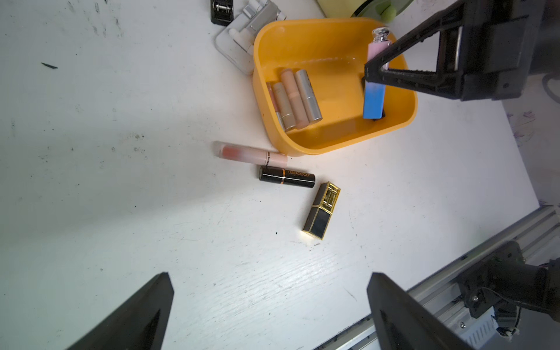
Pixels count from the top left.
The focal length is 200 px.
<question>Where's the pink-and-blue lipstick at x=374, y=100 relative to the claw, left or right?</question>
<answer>right</answer>
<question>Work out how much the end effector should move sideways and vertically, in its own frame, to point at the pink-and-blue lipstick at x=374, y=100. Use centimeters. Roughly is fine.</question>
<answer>right 11 cm and up 6 cm</answer>
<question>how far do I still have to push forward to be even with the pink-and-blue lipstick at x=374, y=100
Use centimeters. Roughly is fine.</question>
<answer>16 cm</answer>
